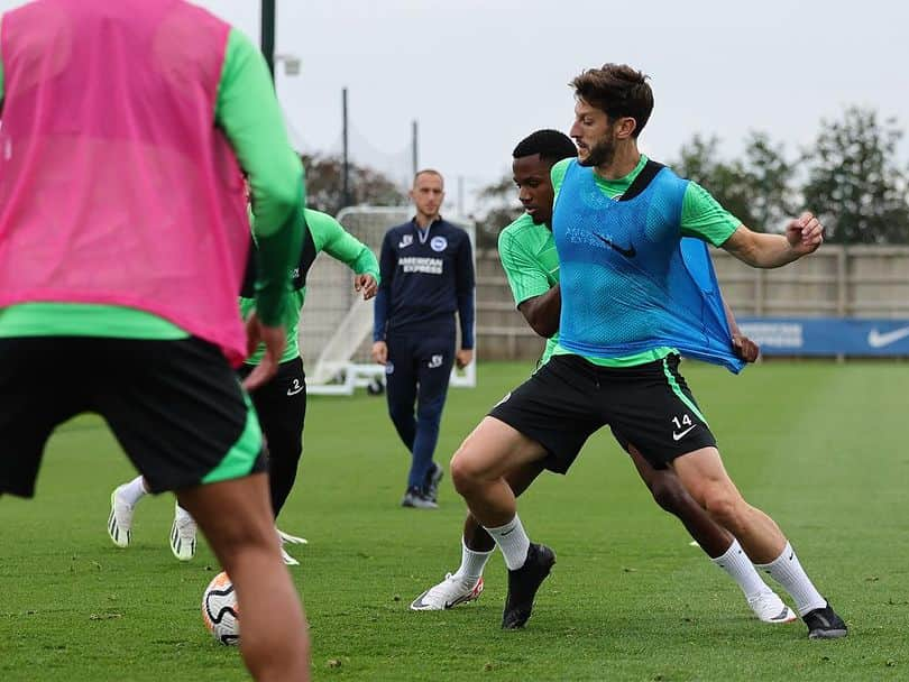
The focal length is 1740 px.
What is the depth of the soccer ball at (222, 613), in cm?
597.3
